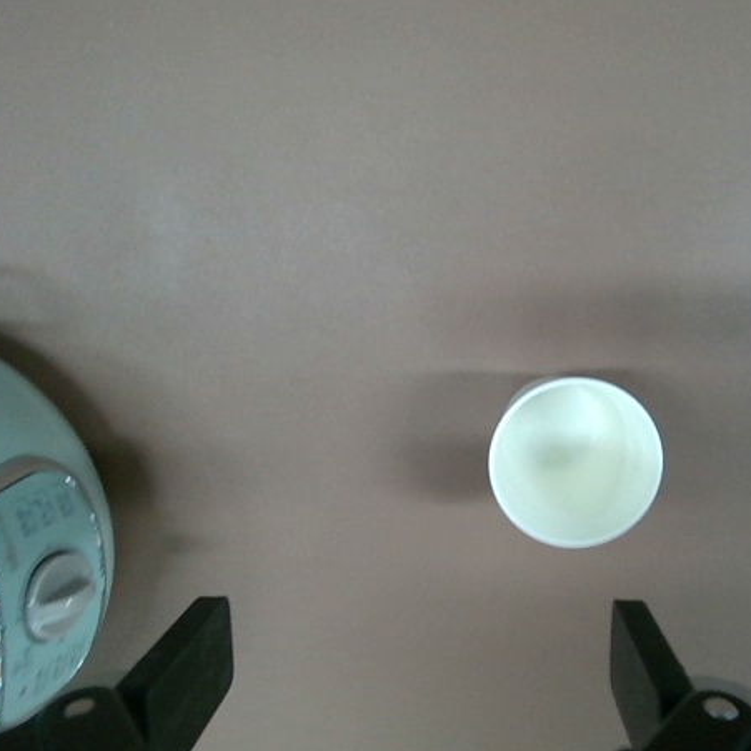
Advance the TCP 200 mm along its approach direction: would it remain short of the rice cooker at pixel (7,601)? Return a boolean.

false

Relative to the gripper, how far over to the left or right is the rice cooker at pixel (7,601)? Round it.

left 7 in

